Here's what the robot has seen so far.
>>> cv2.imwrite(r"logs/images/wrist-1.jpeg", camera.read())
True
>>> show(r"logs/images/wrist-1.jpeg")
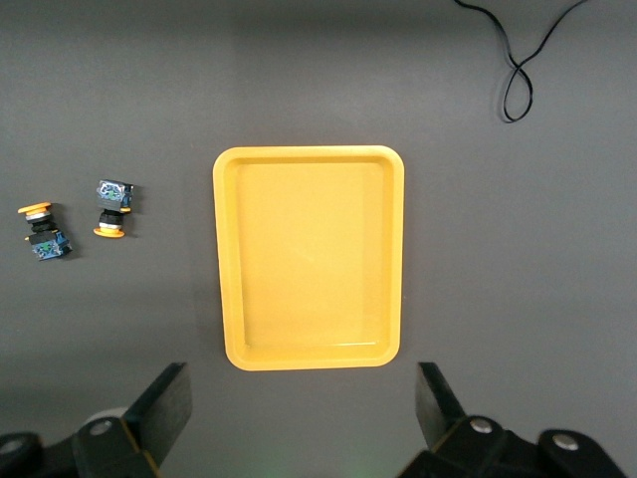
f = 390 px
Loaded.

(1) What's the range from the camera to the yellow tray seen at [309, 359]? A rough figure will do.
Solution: 23 inches
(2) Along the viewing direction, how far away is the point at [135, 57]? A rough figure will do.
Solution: 21 inches
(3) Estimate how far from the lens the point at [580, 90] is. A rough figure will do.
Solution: 22 inches
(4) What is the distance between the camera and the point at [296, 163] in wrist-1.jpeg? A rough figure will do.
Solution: 22 inches
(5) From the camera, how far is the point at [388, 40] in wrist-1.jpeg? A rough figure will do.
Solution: 21 inches
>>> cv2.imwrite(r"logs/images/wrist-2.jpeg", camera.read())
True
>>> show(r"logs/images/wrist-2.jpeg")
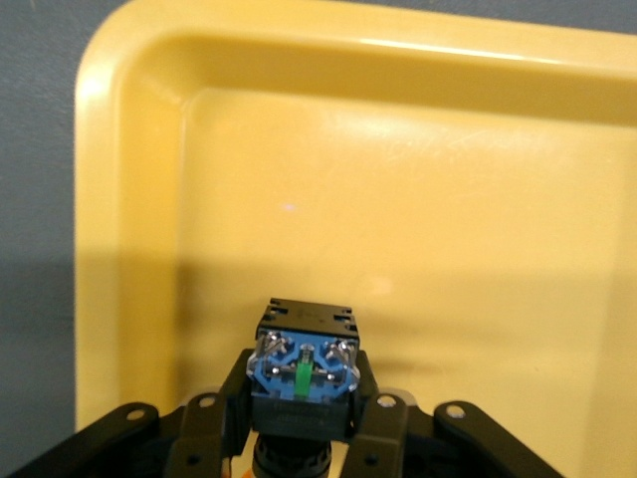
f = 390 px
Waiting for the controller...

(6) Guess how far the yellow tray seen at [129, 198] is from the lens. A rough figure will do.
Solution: 5 inches
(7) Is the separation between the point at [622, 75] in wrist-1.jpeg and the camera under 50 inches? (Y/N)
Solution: Y
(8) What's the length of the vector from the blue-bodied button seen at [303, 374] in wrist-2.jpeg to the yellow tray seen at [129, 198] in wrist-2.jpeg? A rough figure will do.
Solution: 3 inches
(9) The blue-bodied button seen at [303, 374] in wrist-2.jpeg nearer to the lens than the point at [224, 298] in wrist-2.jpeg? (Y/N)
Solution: Y
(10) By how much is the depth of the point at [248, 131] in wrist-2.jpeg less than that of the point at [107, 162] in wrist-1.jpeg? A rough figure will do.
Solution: 16 inches
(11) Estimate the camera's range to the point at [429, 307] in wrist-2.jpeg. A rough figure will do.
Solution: 6 inches
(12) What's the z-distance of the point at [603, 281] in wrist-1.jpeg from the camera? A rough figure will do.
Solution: 24 inches
